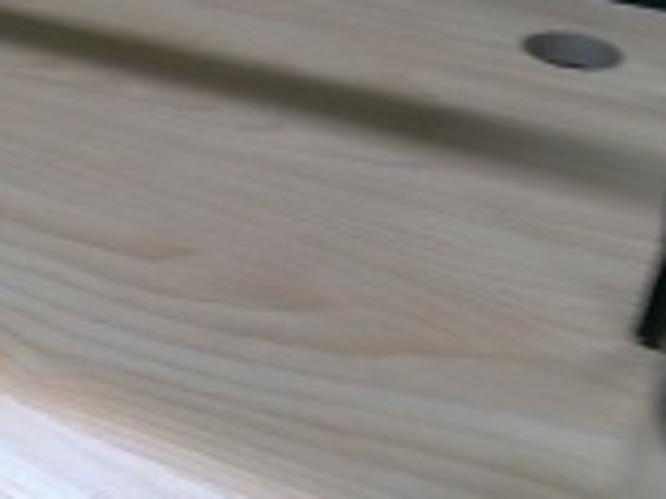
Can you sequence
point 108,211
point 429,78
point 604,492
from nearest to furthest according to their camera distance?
point 604,492 < point 108,211 < point 429,78

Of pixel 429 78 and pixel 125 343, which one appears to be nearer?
pixel 125 343

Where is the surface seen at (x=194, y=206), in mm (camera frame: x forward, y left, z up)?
(307, 47, 14)

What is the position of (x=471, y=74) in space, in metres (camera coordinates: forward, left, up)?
(0.413, -0.060, 0.078)

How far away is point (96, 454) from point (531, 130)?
0.226 m

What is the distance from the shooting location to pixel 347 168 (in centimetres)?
33.6

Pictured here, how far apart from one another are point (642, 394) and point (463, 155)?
12.6 cm

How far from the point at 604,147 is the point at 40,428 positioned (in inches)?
9.47

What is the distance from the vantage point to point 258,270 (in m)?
0.282

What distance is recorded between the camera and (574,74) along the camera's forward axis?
1.378 feet

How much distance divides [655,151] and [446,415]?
17.6 centimetres

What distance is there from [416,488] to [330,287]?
7.5cm

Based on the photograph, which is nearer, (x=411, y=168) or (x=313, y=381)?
(x=313, y=381)

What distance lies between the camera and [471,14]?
1.558ft

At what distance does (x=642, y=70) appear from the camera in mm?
431

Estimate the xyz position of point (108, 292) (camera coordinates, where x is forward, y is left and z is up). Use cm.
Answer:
(26.7, 6.5, -1.2)

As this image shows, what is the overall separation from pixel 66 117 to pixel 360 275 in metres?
0.144

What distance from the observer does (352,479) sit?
0.720ft

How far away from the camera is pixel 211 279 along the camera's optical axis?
0.276 metres

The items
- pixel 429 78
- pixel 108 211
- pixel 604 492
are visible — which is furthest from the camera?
pixel 429 78

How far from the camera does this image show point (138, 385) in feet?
0.778

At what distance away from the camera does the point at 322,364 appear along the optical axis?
0.250 meters
